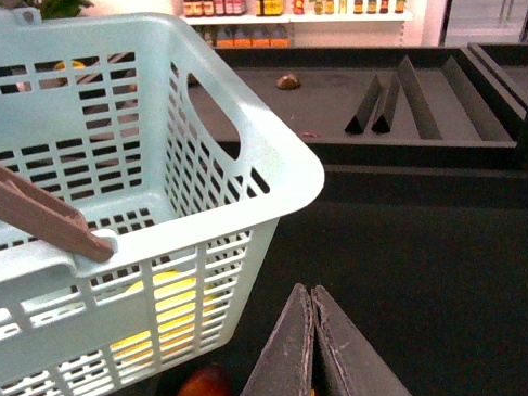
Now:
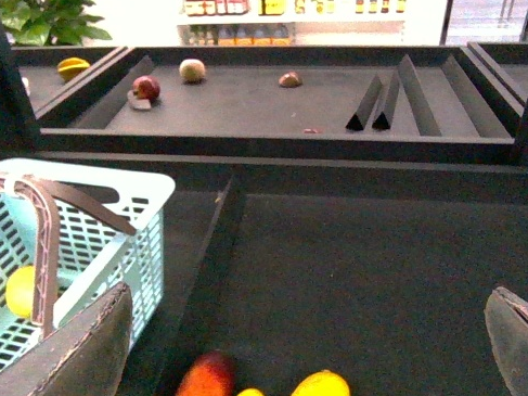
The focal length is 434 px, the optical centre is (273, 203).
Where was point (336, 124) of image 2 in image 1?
[335, 127]
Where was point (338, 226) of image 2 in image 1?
[338, 232]
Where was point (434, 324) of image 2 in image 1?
[436, 336]
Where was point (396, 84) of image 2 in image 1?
[395, 85]
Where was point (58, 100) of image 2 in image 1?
hidden
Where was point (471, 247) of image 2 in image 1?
[473, 255]
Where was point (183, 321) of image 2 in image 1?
hidden
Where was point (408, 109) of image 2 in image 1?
[408, 111]
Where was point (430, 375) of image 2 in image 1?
[433, 390]
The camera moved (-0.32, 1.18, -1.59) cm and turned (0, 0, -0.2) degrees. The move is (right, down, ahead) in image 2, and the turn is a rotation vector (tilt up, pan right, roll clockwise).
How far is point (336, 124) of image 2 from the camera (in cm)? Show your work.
Match in image 1: (335, 127)
Lens distortion: small
With the camera's turn undone = (335, 127) rotated by (0, 0, 0.2) degrees = (335, 127)
Parallax in y = 127 − 124 = 3 px, too small to triangulate
Depth ≈ 114.8 cm
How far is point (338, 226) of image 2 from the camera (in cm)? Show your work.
Match in image 1: (338, 232)
Lens distortion: small
With the camera's turn undone = (338, 232) rotated by (0, 0, 0.2) degrees = (338, 232)
Parallax in y = 232 − 226 = 6 px, too small to triangulate
Depth ≈ 78.1 cm
